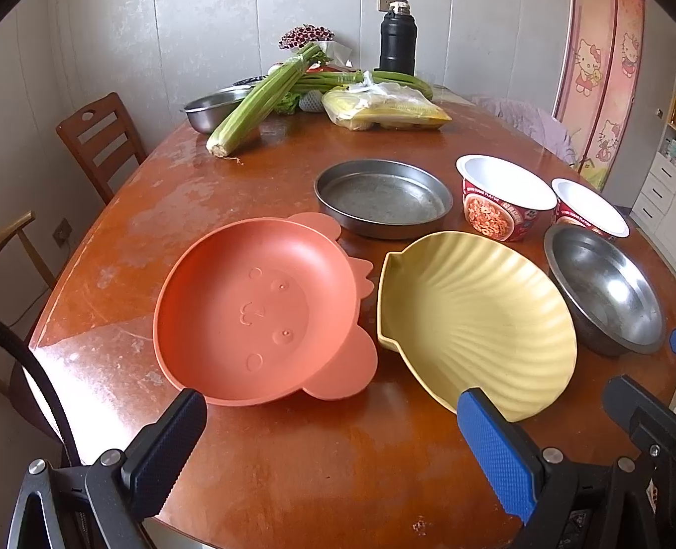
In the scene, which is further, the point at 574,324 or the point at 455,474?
the point at 574,324

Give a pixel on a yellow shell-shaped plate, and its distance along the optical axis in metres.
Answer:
(477, 319), 0.196 metres

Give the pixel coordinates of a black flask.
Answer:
(397, 41)

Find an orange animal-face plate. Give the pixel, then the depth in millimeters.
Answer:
(258,314), 202 millimeters

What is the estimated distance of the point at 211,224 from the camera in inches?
11.37

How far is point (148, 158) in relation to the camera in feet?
1.525

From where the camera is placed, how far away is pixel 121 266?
0.250m

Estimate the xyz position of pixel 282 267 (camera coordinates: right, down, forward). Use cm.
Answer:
(-4.2, -0.6, 23.3)

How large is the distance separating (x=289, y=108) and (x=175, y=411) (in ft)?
2.062

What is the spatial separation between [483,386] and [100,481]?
0.188 m

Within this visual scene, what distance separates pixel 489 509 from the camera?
0.365 feet

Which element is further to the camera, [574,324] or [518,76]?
[518,76]

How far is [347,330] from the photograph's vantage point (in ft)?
0.540

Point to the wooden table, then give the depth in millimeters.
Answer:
(318, 478), 130 millimeters

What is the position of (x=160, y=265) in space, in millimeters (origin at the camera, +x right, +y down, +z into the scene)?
(-163, -11, 247)

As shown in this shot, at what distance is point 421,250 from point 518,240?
0.129 m

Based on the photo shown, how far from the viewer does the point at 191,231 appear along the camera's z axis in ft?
0.924

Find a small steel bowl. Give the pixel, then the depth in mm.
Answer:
[213,108], 455 mm

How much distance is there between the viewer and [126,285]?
0.756ft

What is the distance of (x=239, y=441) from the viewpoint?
0.471 feet

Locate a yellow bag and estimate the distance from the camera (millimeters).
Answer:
[383,110], 450 millimeters

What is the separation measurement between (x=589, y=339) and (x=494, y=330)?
0.262 feet

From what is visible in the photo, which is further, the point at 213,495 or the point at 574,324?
the point at 574,324
